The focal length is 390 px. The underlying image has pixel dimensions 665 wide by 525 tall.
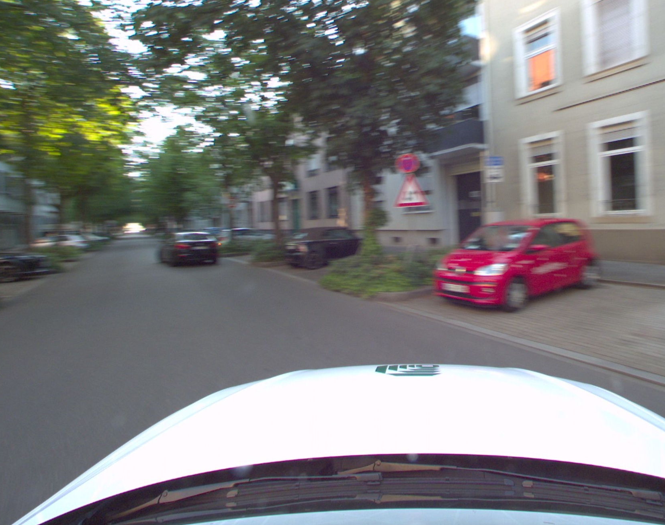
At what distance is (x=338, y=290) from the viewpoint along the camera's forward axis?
9.55 metres

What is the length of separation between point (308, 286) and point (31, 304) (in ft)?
20.5

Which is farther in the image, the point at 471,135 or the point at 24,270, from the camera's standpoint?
the point at 24,270

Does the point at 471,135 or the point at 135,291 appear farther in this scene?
the point at 471,135

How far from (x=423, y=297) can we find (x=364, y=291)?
1.29m

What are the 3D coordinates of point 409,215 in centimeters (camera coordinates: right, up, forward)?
(363, 216, 1766)

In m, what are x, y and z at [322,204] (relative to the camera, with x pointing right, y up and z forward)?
(-0.51, 3.89, 26.51)

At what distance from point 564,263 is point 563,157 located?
5.50m

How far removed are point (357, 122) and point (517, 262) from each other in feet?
13.3

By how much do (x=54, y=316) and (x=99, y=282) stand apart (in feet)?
18.8

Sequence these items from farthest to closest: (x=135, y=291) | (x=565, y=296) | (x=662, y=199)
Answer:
(x=135, y=291) > (x=662, y=199) > (x=565, y=296)

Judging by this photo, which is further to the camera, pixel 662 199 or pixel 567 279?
pixel 662 199

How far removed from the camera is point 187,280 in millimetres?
12801

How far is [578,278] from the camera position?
22.7 ft

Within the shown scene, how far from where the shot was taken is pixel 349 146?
329 inches

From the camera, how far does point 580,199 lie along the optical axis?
10.1 metres

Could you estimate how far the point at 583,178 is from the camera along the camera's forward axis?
9.91 metres

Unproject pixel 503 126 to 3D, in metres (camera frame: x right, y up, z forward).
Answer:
(5.93, 4.63, 12.28)

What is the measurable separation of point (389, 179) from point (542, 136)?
28.6 ft

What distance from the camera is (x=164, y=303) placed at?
30.1ft

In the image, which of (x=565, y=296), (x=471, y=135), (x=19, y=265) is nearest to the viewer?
(x=565, y=296)

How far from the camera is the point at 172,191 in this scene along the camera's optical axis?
46.1m

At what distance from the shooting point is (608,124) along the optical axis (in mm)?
9094
